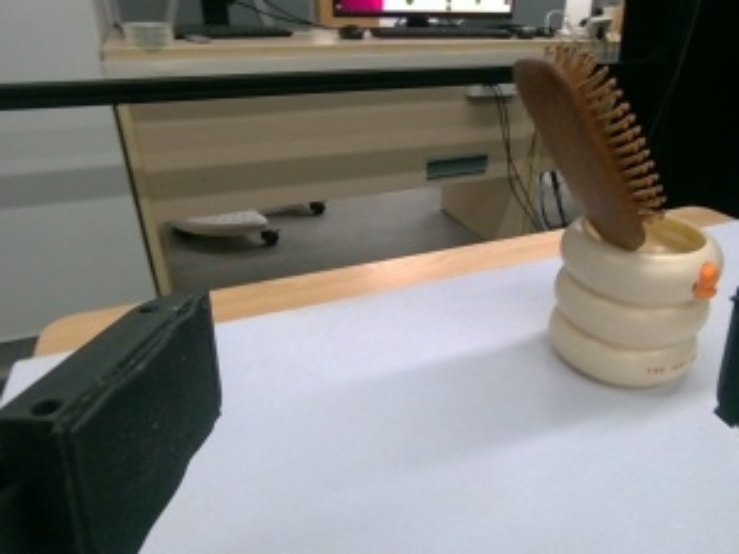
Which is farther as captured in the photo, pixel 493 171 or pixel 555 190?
pixel 555 190

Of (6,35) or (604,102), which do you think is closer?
(604,102)

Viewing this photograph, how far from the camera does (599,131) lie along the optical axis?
0.274 meters

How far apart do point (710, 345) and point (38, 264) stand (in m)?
1.426

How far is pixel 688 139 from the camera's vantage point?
139.7 centimetres

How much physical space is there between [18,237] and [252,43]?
729 mm

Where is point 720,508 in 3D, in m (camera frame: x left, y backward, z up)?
(-0.185, -0.267, -0.122)

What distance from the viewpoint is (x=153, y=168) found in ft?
4.517

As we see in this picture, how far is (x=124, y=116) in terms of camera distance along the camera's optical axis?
1294mm

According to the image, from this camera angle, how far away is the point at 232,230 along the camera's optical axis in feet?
6.542

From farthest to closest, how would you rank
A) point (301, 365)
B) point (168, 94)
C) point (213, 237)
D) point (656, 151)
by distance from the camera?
point (213, 237), point (656, 151), point (168, 94), point (301, 365)

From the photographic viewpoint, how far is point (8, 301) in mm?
1365

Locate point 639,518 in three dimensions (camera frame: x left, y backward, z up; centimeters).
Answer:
(-13.9, -26.5, -12.5)

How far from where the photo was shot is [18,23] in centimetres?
114.9

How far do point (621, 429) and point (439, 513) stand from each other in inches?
5.21

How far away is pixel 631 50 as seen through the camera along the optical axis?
54.11 inches

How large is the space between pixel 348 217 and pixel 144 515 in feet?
7.247

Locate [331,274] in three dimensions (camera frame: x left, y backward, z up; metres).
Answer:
(0.038, -0.552, 0.003)

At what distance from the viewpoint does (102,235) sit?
1.364 m

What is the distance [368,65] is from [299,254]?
0.793 metres

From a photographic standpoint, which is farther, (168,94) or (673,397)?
(168,94)

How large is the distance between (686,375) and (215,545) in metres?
0.322

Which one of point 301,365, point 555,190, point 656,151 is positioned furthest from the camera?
point 555,190
